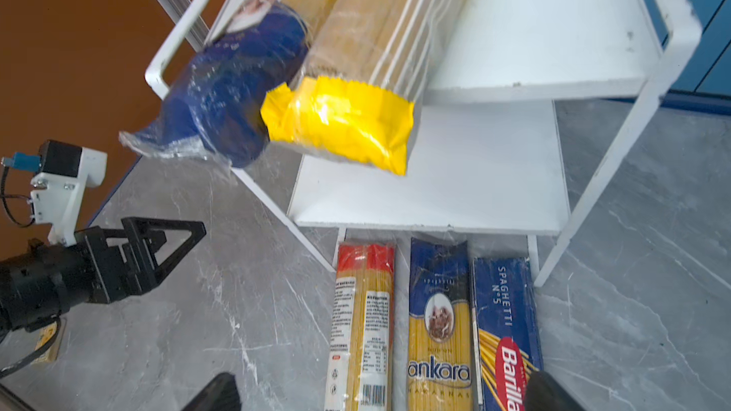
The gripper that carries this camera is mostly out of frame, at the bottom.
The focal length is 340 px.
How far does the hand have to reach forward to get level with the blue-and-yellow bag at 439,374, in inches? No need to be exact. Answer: 8 inches
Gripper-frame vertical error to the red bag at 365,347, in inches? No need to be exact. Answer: Down by 10 inches
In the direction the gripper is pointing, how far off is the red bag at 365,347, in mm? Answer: 243 millimetres
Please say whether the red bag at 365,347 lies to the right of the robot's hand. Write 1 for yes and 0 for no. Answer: 0
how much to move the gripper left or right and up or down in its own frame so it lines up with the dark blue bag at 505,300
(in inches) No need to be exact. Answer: Right by 6 inches, down by 8 inches
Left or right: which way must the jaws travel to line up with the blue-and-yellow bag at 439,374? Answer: Right
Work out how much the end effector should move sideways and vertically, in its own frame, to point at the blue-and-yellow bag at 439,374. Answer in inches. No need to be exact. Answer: Right by 2 inches, down by 10 inches
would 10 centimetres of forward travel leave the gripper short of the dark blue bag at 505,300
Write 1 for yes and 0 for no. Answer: 1
